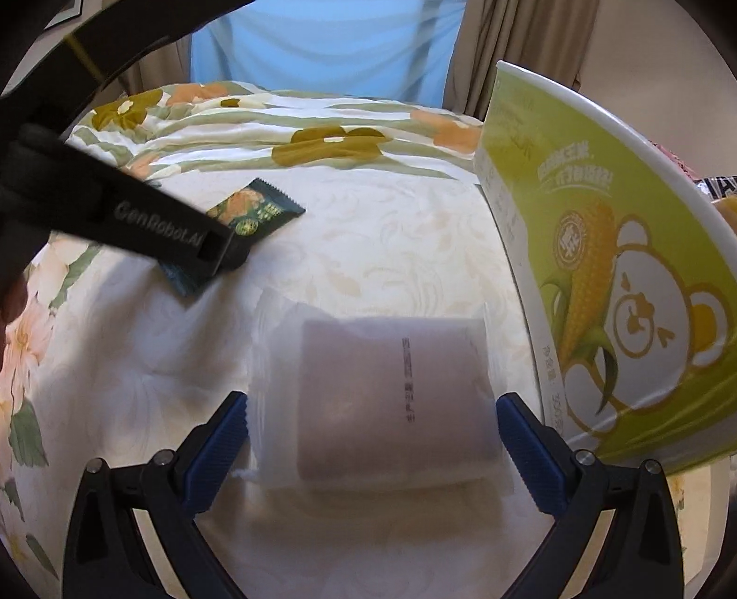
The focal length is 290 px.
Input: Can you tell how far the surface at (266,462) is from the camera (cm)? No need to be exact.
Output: 9 cm.
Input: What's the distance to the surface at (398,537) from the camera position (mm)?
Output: 83 mm.
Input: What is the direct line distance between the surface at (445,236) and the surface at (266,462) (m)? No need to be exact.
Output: 0.17 m.
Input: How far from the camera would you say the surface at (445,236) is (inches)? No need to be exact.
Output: 8 in.
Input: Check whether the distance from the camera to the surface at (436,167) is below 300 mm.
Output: No.
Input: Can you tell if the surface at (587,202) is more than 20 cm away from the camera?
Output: No.
